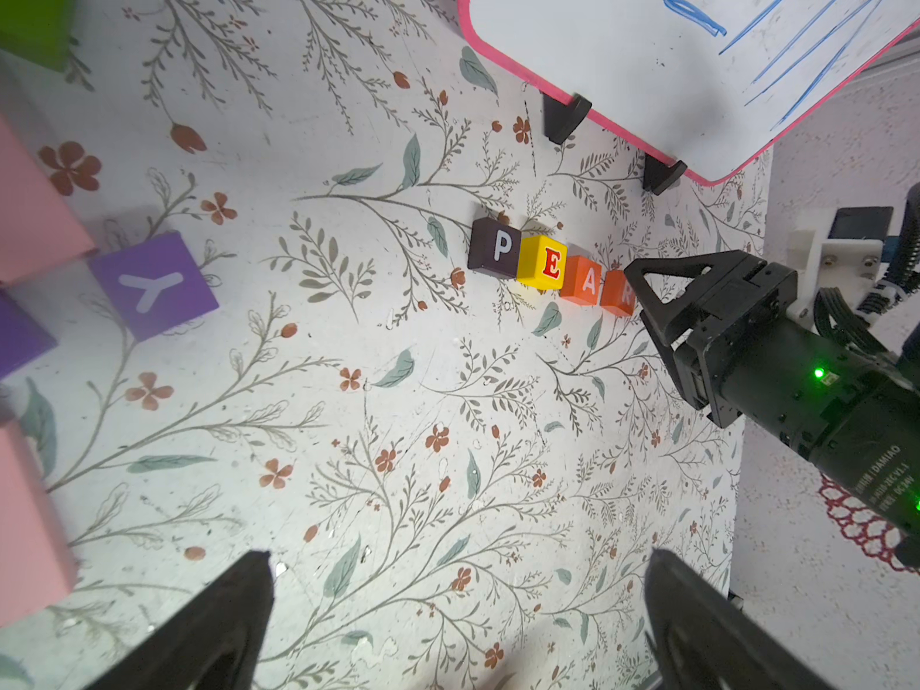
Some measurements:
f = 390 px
the block sideways correction ... right: 92 millimeters
the block depth value ... 302 millimeters
